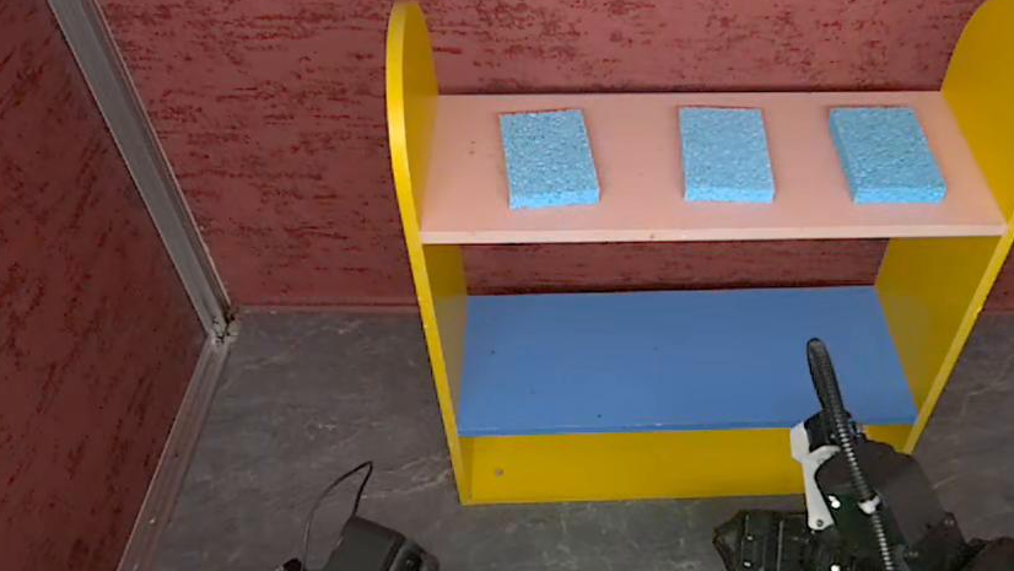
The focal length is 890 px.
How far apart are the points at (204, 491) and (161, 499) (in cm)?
7.8
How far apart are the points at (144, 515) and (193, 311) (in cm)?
30.3
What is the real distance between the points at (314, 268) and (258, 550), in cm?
41.2
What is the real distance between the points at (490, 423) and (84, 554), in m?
0.477
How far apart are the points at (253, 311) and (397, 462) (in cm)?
35.3
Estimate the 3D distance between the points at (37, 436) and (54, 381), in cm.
6.5
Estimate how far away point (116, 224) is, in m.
1.034
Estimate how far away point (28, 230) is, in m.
0.874
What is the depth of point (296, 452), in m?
1.094
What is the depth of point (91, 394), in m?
0.990
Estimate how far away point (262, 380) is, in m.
1.176
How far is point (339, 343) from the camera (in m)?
1.213
